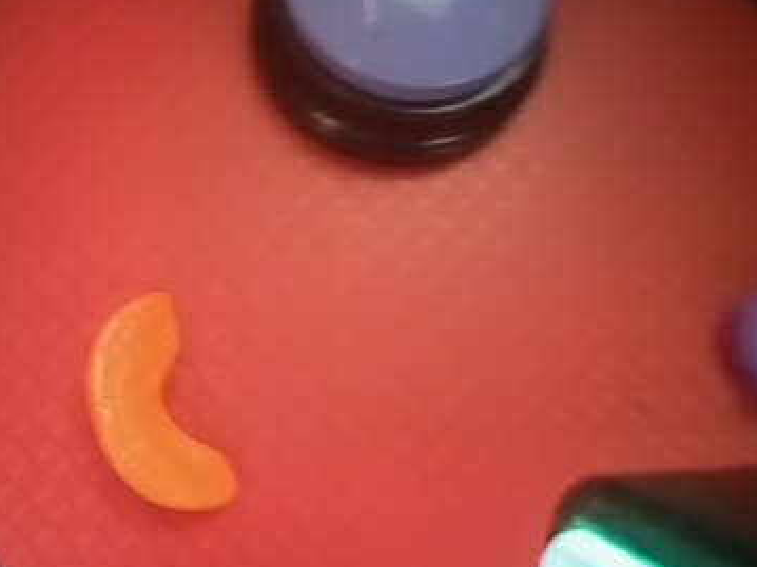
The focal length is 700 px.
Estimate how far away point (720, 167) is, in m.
0.211
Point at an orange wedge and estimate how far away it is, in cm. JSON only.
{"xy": [173, 471], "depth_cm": 18.3}
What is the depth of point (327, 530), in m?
0.193
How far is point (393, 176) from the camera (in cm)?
20.7
